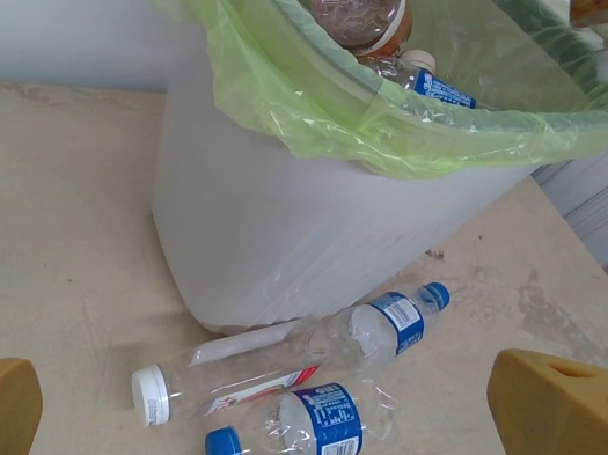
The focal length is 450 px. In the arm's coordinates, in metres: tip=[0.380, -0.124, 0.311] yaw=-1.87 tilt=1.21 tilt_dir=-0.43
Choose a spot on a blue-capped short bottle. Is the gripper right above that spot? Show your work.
Blue-capped short bottle: pixel (301, 432)
Going straight down, the gripper lands: below the picture
Error right in the picture ≈ 0.121 m
Error up in the picture ≈ 0.062 m
Picture right, in the arm's axes = (cos(yaw), sin(yaw)) = (cos(-1.87), sin(-1.87)) = (-0.295, -0.956)
Picture up, in the arm's axes = (-sin(yaw), cos(yaw)) = (0.956, -0.295)
Move = error right × picture right + error up × picture up = 0.121 × (-0.295, -0.956) + 0.062 × (0.956, -0.295) = (0.024, -0.134) m
New position = tip + move = (0.380, -0.124) + (0.024, -0.134) = (0.404, -0.258) m
Length of the move = √(0.024² + (-0.134)²) = 0.136 m
Lined up (within 0.02 m)? 0.136 ≥ 0.02, so no
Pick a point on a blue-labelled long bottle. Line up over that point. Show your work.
Blue-labelled long bottle: pixel (400, 322)
Going straight down, the gripper lands: below the picture
Error right in the picture ≈ 0.221 m
Error up in the picture ≈ 0.165 m
Picture right, in the arm's axes = (cos(yaw), sin(yaw)) = (cos(-1.87), sin(-1.87)) = (-0.295, -0.956)
Picture up, in the arm's axes = (-sin(yaw), cos(yaw)) = (0.956, -0.295)
Move = error right × picture right + error up × picture up = 0.221 × (-0.295, -0.956) + 0.165 × (0.956, -0.295) = (0.093, -0.260) m
New position = tip + move = (0.380, -0.124) + (0.093, -0.260) = (0.473, -0.384) m
Length of the move = √(0.093² + (-0.260)²) = 0.276 m
Lined up already (within 0.02 m)? 0.276 ≥ 0.02, so no
